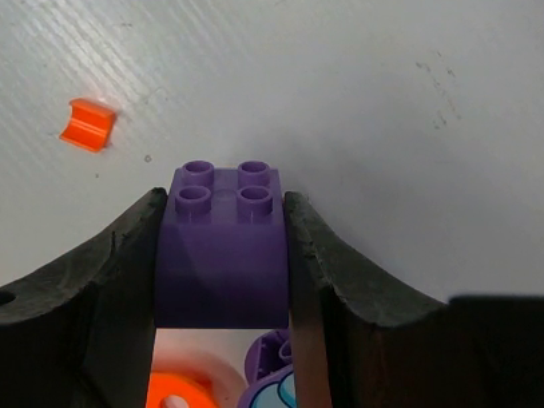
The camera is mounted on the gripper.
If the purple brick at <222, 241> and the orange clip were packed in a box in reverse order from how the photo shows them, which side would the purple brick at <222, 241> be on, left or right? Answer: left
On a slide of this picture viewed from its reverse side, which way from the orange clip is the purple brick at <222, 241>, right or left? Answer: left
Which of the orange clip or the purple brick at <222, 241> sits with a smaller gap to the image's upper border? Answer: the orange clip
Pulling a blind down over this picture from the top, which disappears first: the orange clip or the purple brick at <222, 241>? Answer: the orange clip
If the two objects were actually the same size, which would look smaller in the image, the orange clip or the purple brick at <222, 241>? Answer: the orange clip
